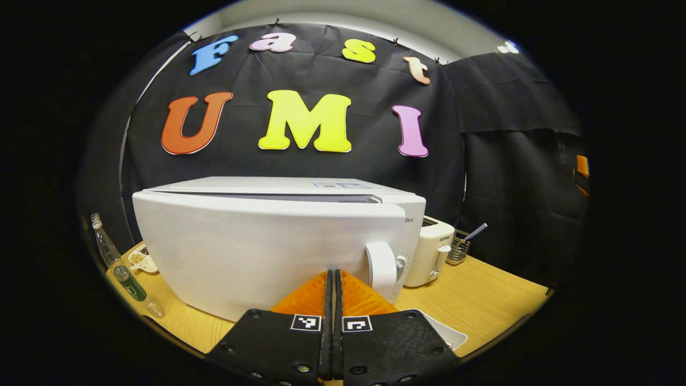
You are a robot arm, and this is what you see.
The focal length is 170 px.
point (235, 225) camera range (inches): 4.5
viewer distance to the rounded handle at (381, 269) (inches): 4.8
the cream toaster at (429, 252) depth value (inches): 11.0
